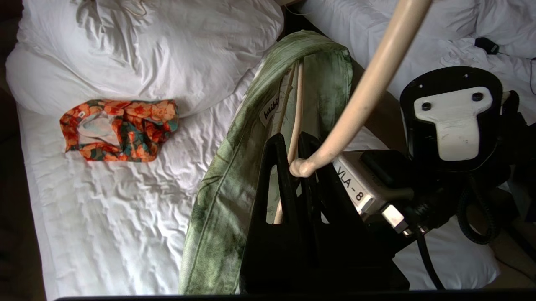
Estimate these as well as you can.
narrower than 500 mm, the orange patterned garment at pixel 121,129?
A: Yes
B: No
A: Yes
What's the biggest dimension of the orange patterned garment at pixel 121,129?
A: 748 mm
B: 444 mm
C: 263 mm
B: 444 mm
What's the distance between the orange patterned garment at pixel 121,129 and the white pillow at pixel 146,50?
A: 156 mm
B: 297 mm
B: 297 mm
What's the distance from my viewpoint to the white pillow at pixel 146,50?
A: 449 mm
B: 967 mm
B: 967 mm
